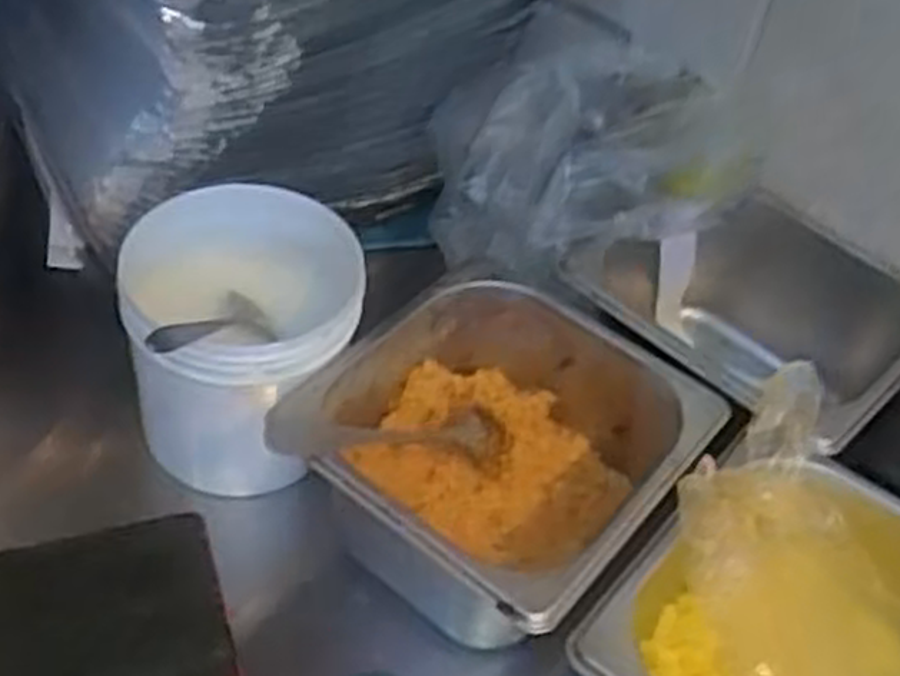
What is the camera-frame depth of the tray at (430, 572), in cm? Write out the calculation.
Edges: (593, 318), (377, 579)
Real span across the view: about 16.9 cm
Span in the image = sqrt((593 - 377)^2 + (579 - 318)^2) = 339 px
Focal length: about 1150 px
Depth = focal length * real span / span in the image = 1150 * 16.9 / 339 = 57.3 cm
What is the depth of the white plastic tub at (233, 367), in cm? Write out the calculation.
Edges: (240, 184), (240, 497)
Real span across the view: about 16.6 cm
Span in the image = 497 - 184 = 313 px
Depth = focal length * real span / span in the image = 1150 * 16.6 / 313 = 61.0 cm
